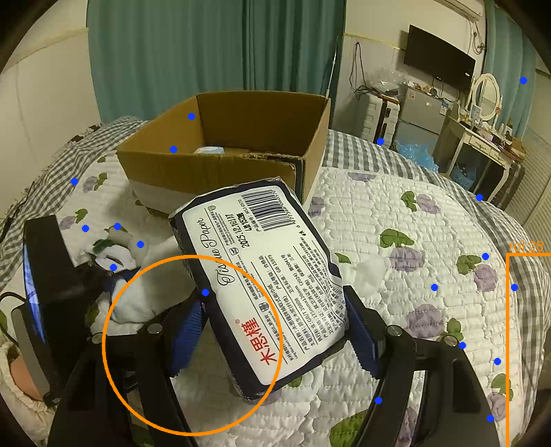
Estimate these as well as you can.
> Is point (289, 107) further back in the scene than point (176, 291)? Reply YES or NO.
YES
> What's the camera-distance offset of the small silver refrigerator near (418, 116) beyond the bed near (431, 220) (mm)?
936 mm
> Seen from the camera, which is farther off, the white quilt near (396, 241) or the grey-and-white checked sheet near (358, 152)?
the grey-and-white checked sheet
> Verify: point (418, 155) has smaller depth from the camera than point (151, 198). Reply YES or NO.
NO
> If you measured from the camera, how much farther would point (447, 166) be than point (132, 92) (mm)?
701 mm
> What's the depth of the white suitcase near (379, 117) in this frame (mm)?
1301 mm
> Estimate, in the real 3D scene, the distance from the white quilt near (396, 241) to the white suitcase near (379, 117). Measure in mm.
1526 mm
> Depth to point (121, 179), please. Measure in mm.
309 mm
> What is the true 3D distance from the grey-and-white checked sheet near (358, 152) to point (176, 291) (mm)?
369 mm
